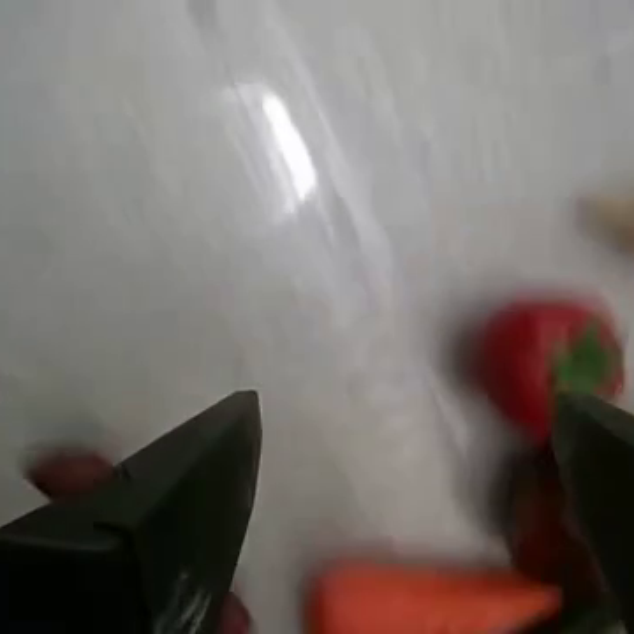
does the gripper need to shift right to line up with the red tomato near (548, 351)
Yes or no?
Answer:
yes
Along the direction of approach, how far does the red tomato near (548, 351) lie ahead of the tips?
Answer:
About 5.2 in, forward only.
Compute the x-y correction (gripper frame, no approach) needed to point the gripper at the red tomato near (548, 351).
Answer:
You'd move 2.8 in to the right and 1.7 in down.
